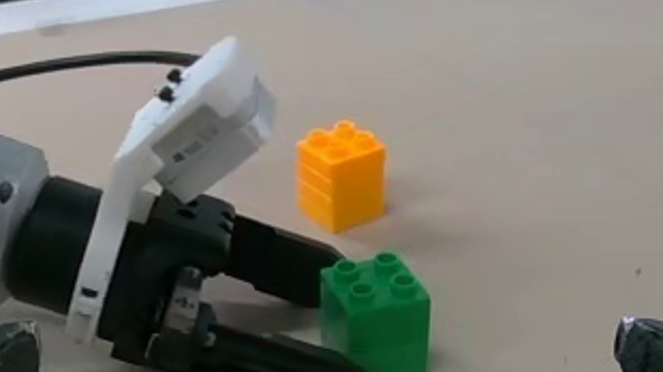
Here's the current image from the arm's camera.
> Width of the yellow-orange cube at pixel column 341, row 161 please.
3.9 centimeters
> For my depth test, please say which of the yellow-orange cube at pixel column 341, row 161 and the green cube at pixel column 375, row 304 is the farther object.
the yellow-orange cube
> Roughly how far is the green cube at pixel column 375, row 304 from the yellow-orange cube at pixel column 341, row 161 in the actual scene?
10.6 centimeters
